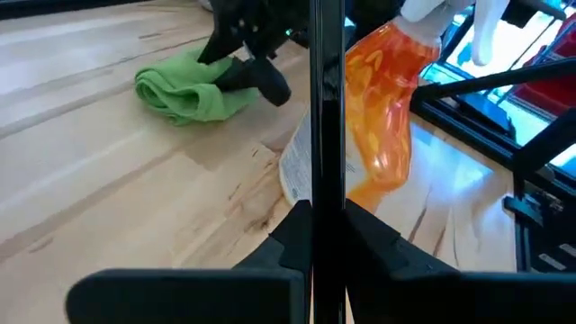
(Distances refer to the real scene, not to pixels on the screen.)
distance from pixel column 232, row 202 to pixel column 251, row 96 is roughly sixteen centimetres
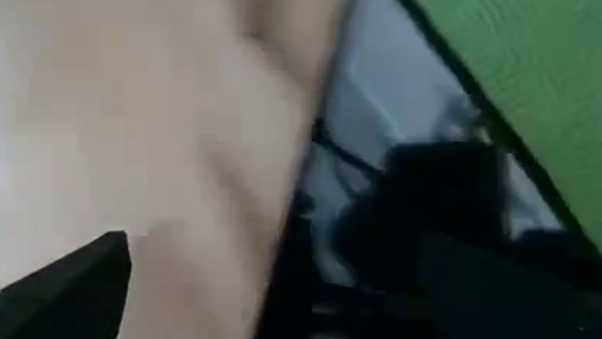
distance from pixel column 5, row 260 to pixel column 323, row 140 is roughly eleven centimetres
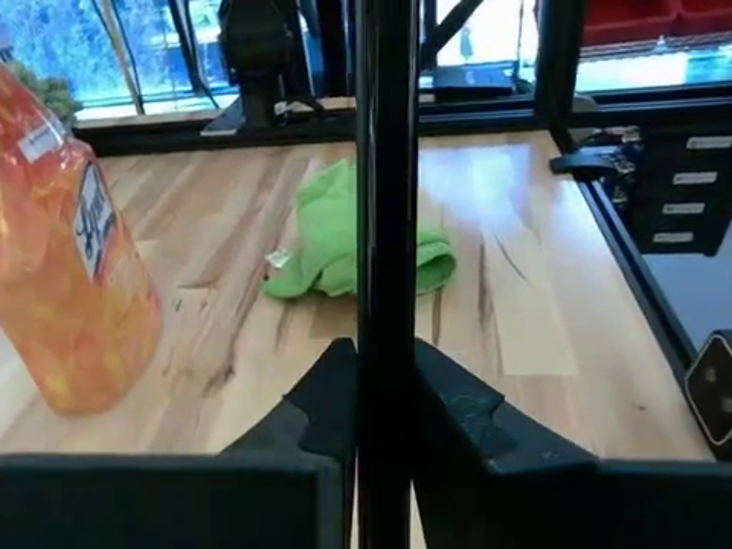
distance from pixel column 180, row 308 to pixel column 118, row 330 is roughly eight centimetres
